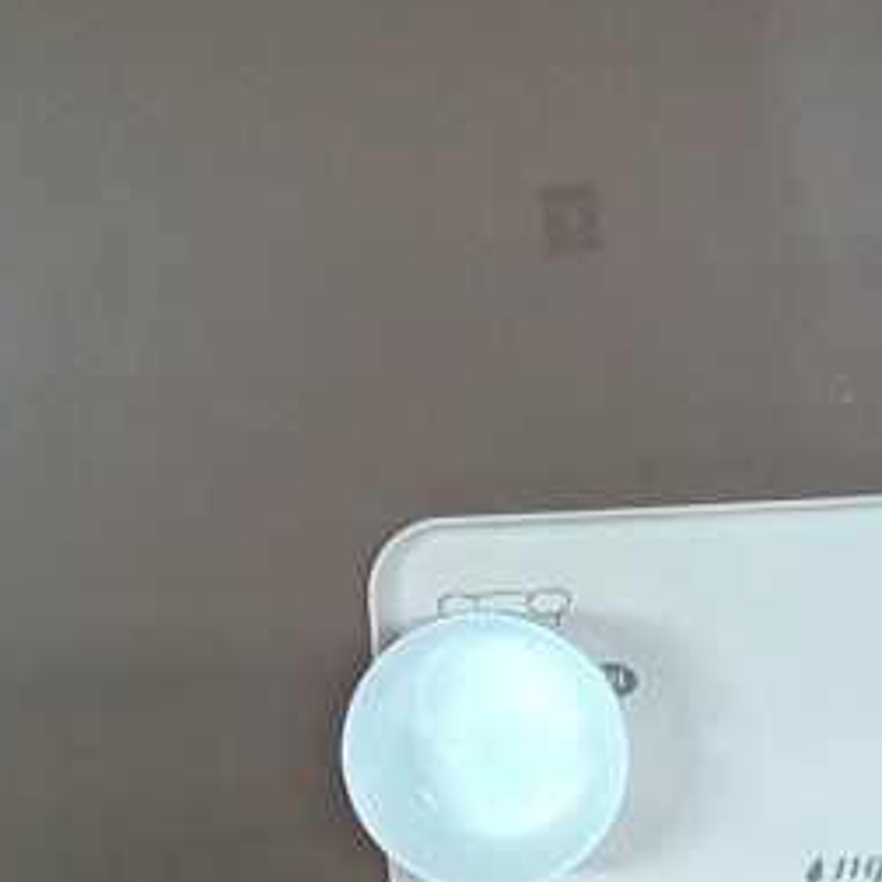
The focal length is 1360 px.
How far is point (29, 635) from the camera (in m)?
0.622
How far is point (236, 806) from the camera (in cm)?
62.7
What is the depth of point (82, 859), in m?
0.631
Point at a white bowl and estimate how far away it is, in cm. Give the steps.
Position in the image: (488, 761)
Opposite edges: (344, 752), (628, 752)
Size in the image = 628 - 344 = 284 px
Physical size: about 11.9 cm
Depth = focal length * physical size / size in the image = 1360 * 11.9 / 284 = 57.0 cm
